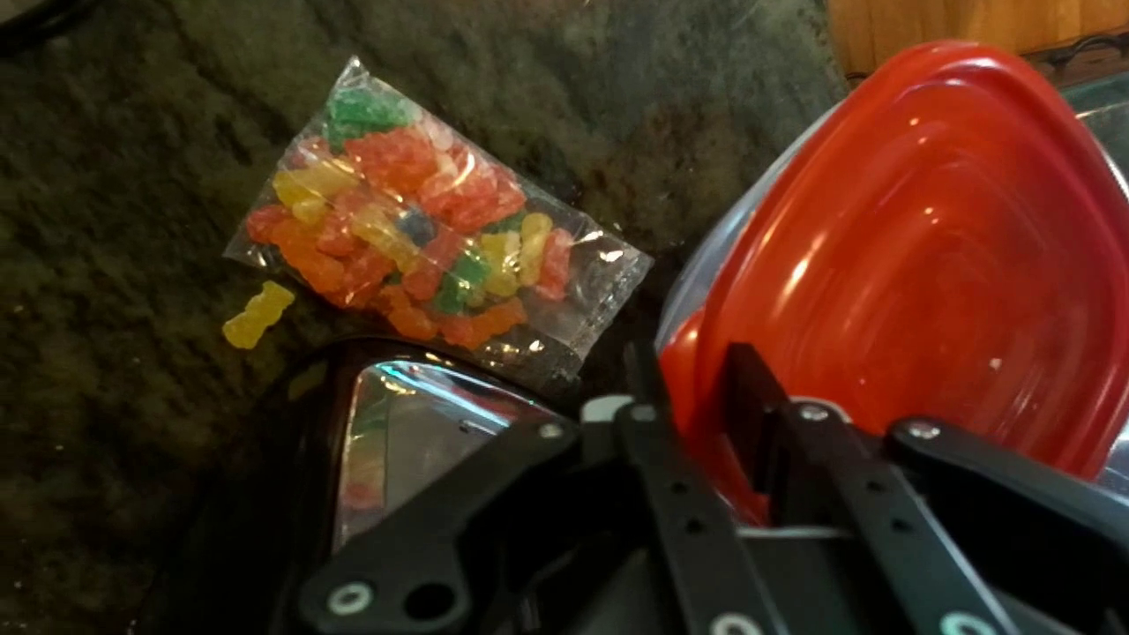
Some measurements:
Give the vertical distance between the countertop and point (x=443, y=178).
It's 0.02 m up.
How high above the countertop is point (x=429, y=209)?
It's 0.02 m up.
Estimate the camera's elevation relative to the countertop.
The camera is at 0.26 m.
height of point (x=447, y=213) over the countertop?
Its height is 0.02 m.
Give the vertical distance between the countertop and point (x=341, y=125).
Its height is 0.02 m.
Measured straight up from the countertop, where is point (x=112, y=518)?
Its height is 0.00 m.
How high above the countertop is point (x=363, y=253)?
It's 0.02 m up.
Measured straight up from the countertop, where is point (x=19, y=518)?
It's 0.00 m up.
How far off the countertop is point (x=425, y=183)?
It's 0.02 m up.
